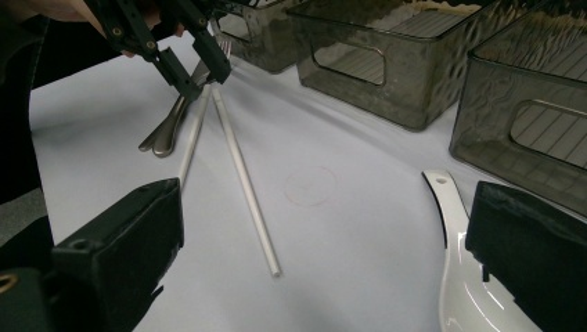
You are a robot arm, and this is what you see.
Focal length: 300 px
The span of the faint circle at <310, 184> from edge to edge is 37 mm.
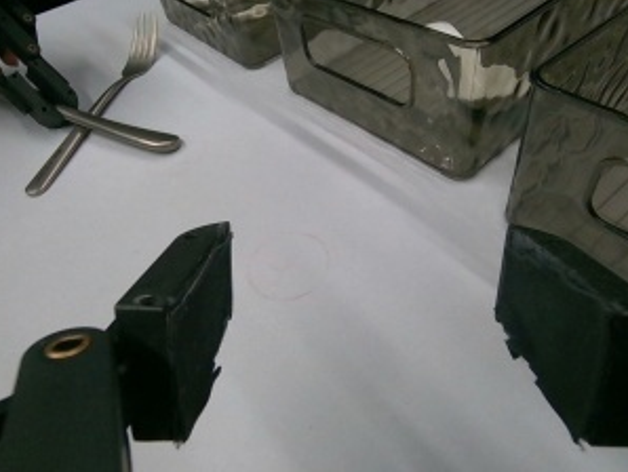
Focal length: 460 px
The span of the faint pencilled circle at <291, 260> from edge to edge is 38 mm.
